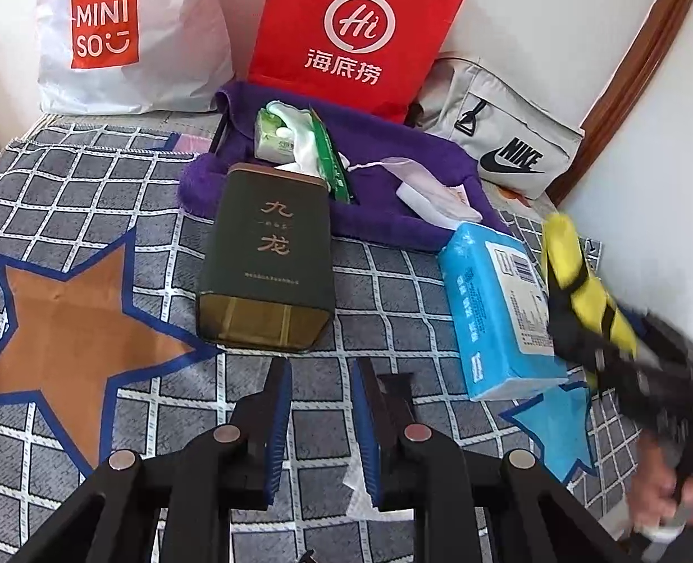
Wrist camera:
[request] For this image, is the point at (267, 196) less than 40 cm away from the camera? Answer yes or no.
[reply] Yes
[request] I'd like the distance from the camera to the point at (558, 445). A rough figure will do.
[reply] 27 cm
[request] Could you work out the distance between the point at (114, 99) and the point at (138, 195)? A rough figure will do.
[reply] 15 cm
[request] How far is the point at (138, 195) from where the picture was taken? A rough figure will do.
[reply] 26 cm
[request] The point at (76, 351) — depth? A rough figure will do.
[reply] 17 cm
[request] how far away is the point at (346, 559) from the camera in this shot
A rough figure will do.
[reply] 16 cm
